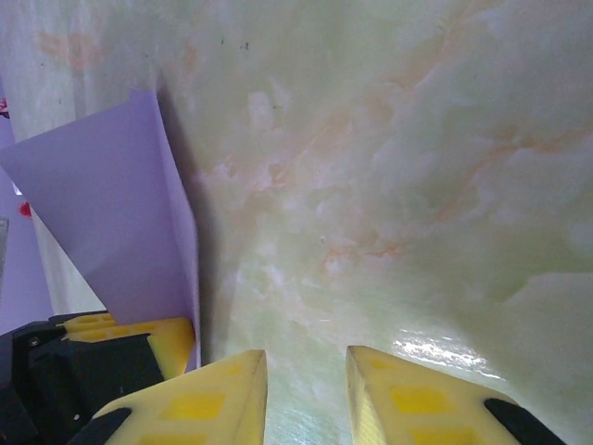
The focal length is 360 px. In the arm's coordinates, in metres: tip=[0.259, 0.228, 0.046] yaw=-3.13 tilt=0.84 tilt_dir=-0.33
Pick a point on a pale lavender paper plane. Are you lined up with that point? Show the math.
Pale lavender paper plane: at (97, 176)
Going straight down, the gripper lands at: (381, 322)
Offset right in the picture ≈ -0.142 m
Offset up in the picture ≈ 0.047 m
Picture right, in the arm's axes = (cos(yaw), sin(yaw)) = (cos(-3.13), sin(-3.13)) = (-1.000, -0.012)
Picture up, in the arm's axes = (-sin(yaw), cos(yaw)) = (0.012, -1.000)
Move = offset right · picture right + offset up · picture up = -0.142 · (-1.000, -0.012) + 0.047 · (0.012, -1.000) = (0.143, -0.045) m
New position = tip + move = (0.259, 0.228) + (0.143, -0.045) = (0.402, 0.183) m
Length of the move = √(0.143² + (-0.045)²) = 0.150 m
Lined up (within 0.02 m)? 0.150 ≥ 0.02, so no
